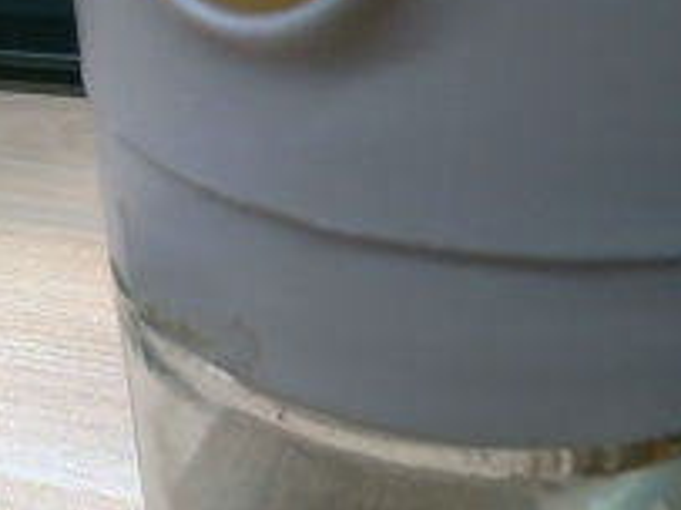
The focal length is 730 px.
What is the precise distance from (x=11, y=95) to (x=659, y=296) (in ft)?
1.01

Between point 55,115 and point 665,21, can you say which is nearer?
point 665,21

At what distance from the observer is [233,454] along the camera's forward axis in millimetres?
74

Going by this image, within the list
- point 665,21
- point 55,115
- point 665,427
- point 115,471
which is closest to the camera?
point 665,21

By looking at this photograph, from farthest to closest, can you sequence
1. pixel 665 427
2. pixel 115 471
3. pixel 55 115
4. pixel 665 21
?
pixel 55 115 > pixel 115 471 > pixel 665 427 > pixel 665 21

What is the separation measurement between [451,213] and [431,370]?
15 millimetres

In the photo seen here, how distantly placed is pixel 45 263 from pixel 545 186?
0.647 ft

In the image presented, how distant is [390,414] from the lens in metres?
0.07

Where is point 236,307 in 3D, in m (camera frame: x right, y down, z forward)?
(-0.010, 0.005, 0.065)

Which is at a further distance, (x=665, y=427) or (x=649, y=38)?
(x=665, y=427)

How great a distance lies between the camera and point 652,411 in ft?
0.23

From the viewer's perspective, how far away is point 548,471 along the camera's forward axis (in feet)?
0.23

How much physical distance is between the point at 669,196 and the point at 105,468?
0.14 metres

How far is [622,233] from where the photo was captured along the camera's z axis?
54 millimetres

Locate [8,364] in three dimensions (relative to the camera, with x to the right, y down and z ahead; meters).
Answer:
(-0.088, 0.029, 0.183)

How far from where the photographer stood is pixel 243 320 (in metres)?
0.07

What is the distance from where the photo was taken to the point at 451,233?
0.06 meters

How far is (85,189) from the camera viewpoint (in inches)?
9.94

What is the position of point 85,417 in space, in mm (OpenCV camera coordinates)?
(-63, 40, 173)

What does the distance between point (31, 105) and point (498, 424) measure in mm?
287

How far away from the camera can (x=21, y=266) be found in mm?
215
